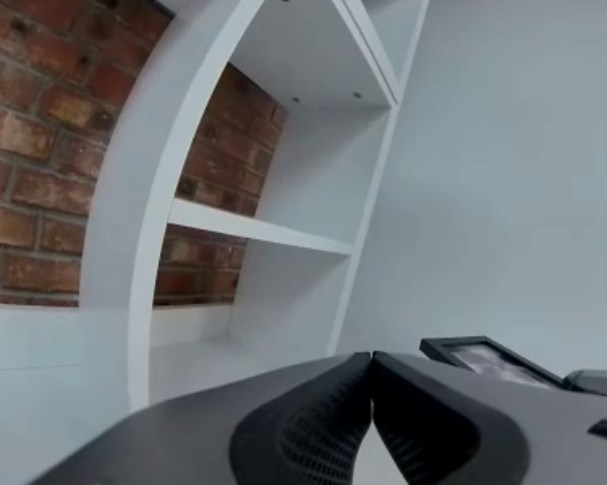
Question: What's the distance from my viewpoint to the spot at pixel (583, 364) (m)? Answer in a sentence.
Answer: The spot at pixel (583, 364) lies at roughly 0.31 meters from the camera.

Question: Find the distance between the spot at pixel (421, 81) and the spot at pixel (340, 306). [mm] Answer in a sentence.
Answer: The 3D distance between the spot at pixel (421, 81) and the spot at pixel (340, 306) comes to 762 millimeters.

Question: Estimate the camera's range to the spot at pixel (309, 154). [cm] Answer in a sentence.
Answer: The spot at pixel (309, 154) sits 43 centimeters from the camera.

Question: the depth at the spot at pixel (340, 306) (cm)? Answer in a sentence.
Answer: The spot at pixel (340, 306) lies at roughly 36 centimeters from the camera.

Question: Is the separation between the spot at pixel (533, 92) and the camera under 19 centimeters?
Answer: No

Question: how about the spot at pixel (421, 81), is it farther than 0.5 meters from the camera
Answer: Yes

